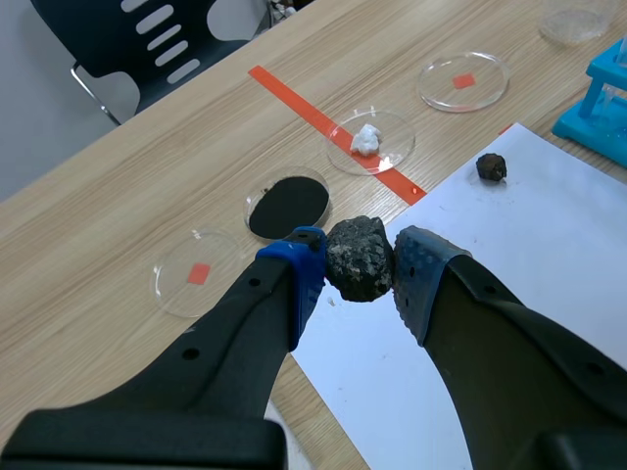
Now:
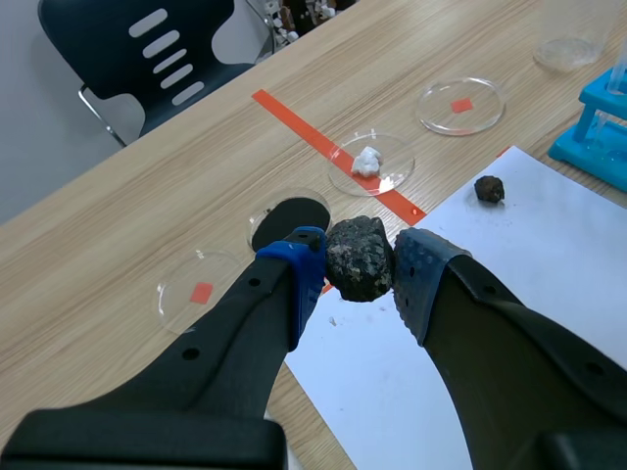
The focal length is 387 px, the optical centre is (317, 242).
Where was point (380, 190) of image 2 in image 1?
[380, 168]
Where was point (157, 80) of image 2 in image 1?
[151, 58]
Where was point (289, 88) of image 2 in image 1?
[286, 64]
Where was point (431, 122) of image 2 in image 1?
[432, 99]
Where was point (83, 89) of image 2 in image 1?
[76, 67]
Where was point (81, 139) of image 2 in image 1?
[75, 119]
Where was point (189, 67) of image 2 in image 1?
[184, 43]
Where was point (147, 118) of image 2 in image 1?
[142, 97]
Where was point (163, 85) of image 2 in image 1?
[157, 63]
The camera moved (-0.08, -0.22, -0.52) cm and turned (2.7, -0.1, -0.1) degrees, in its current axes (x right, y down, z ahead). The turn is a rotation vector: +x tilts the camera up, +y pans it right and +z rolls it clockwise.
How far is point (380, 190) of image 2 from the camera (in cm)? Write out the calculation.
In image 1: (380, 168)
Lens distortion: small
With the camera's turn undone = (380, 168) rotated by (-2.7, 0.1, 0.1) degrees = (380, 187)
Disparity in y = 187 - 190 = -3 px, too small to triangulate
Depth by eye ≈ 38.7 cm
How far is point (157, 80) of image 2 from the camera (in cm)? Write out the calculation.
In image 1: (151, 58)
Lens distortion: small
With the camera's turn undone = (151, 58) rotated by (-2.7, 0.1, 0.1) degrees = (156, 80)
Disparity in x = 156 - 157 = -1 px, too small to triangulate
Depth by eye ≈ 104.5 cm
